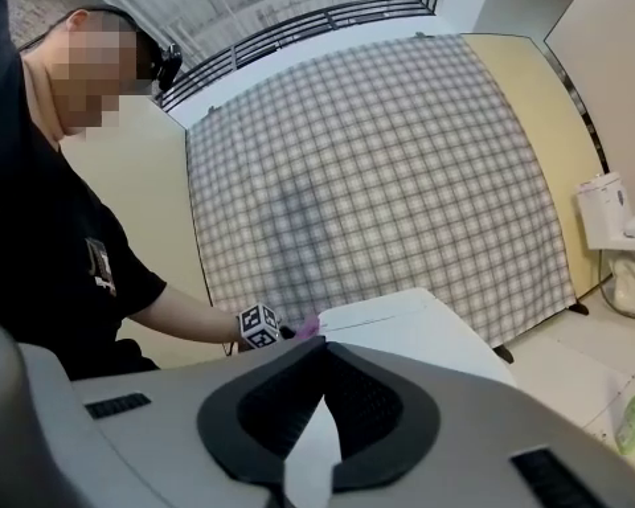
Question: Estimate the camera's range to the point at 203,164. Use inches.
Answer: 42.4 in

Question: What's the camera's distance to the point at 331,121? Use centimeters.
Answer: 86.6 cm

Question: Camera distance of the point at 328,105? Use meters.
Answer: 0.867 m

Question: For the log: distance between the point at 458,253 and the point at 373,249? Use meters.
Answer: 0.376 m

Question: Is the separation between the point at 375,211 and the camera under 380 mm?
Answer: No

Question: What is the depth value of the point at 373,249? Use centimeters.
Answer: 83.3 cm

